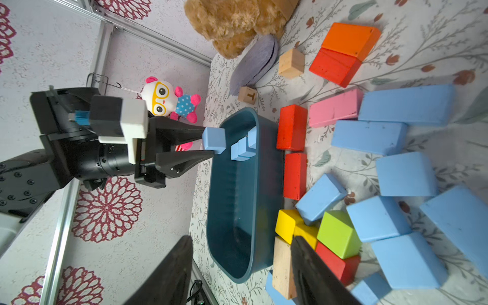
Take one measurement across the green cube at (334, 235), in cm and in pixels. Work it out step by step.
Actual size ~ 3.6 cm
Opposite edges: (321, 242), (353, 227)
Size in pixels = sqrt((353 - 321)**2 + (242 - 227)**2) = 35 px
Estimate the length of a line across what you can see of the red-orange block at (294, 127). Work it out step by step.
Actual size ~ 4.0 cm
Opposite edges: (278, 126), (306, 129)
Size in pixels = sqrt((306 - 278)**2 + (129 - 126)**2) = 28 px
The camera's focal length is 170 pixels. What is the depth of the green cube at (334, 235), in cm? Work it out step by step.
Distance = focal length * actual size / size in pixels = 170 * 3.6 / 35 = 17.5 cm
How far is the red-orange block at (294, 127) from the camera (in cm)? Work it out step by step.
Distance = focal length * actual size / size in pixels = 170 * 4.0 / 28 = 24.3 cm
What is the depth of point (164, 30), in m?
0.637
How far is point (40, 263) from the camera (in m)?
0.502
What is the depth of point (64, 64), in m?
0.537
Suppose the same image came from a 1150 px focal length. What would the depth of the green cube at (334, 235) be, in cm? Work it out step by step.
Distance = focal length * actual size / size in pixels = 1150 * 3.6 / 35 = 118.3 cm
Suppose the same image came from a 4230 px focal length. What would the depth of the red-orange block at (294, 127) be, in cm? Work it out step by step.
Distance = focal length * actual size / size in pixels = 4230 * 4.0 / 28 = 604.3 cm
